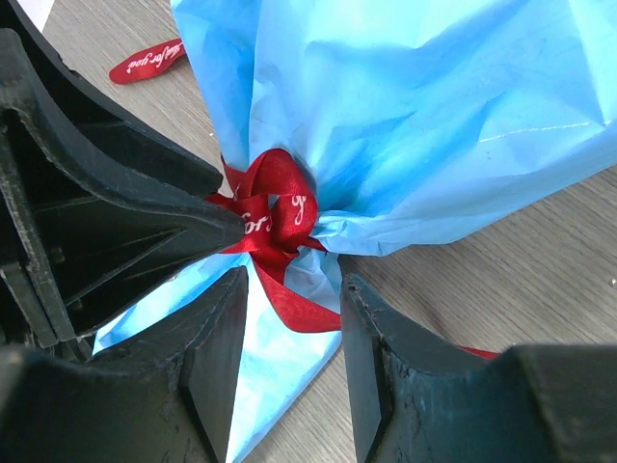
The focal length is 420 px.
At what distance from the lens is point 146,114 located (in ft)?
1.136

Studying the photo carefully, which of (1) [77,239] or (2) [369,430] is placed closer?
(2) [369,430]

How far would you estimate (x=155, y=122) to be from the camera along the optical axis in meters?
0.341

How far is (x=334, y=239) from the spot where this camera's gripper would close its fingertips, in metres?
0.057

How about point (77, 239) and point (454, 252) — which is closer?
point (77, 239)

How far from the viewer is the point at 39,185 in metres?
0.105

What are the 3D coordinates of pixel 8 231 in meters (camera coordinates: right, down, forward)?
(-0.080, 0.000, 0.109)

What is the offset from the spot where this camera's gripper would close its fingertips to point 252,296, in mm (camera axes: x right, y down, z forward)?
(-23, 16, 67)

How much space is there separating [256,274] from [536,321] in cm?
14.1

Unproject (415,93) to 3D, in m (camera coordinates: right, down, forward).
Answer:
(0.042, -0.054, 0.163)

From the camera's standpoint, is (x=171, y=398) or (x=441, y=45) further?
(x=441, y=45)

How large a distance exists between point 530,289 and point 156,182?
7.17 inches

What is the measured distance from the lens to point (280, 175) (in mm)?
184

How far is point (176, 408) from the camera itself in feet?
0.209

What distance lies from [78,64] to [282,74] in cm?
33.1

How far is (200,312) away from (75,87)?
0.086 meters

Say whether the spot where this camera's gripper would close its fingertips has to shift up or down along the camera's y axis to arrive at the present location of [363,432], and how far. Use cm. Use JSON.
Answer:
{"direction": "down", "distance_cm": 2.7}

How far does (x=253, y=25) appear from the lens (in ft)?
0.702

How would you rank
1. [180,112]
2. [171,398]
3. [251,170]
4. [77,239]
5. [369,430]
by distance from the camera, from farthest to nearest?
[180,112] → [251,170] → [77,239] → [369,430] → [171,398]

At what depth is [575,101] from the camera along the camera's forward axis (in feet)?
0.430

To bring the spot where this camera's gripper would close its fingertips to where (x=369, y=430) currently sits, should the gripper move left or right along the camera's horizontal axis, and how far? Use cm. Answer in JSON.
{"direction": "right", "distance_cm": 1.8}

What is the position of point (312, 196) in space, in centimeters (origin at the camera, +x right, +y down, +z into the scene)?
(0.2, -1.6, 19.0)

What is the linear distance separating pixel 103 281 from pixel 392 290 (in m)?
0.159

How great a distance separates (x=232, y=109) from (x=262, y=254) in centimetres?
7.5

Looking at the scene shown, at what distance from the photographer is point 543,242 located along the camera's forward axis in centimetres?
20.6

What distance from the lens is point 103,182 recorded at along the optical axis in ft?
0.347

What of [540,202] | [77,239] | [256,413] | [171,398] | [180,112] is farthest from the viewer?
[180,112]
